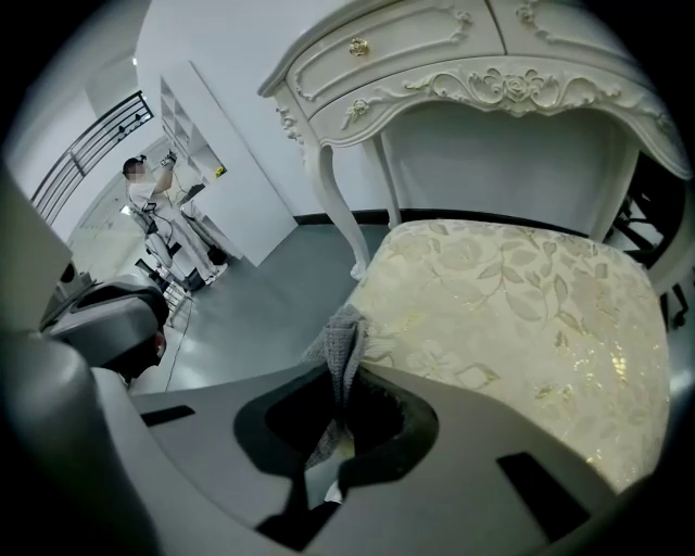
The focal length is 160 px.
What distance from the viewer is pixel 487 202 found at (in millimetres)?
519

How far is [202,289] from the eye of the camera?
69.34 inches

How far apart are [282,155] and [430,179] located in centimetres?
97.1

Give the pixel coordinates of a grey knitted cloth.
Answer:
(339, 341)

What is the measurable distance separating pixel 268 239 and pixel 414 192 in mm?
1201

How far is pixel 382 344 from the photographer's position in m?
0.11

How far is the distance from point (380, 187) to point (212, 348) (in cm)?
150.3

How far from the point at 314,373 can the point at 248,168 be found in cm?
156.9

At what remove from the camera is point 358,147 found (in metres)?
0.66

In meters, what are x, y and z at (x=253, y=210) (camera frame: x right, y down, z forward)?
(-0.754, -0.582, 1.199)

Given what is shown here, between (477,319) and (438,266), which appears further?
(438,266)

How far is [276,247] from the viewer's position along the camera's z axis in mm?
1424

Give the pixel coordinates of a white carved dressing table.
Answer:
[466, 77]

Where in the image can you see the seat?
[522,316]

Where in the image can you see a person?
(147, 191)

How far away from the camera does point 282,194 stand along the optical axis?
1.30m

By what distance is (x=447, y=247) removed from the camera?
0.14 meters

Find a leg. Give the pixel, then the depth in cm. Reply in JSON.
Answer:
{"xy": [341, 216], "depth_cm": 50.6}

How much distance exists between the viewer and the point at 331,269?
0.93m

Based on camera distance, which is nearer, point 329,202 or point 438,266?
point 438,266

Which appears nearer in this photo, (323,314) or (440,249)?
(440,249)

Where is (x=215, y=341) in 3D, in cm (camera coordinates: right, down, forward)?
(-96.5, 45.6, 100.2)
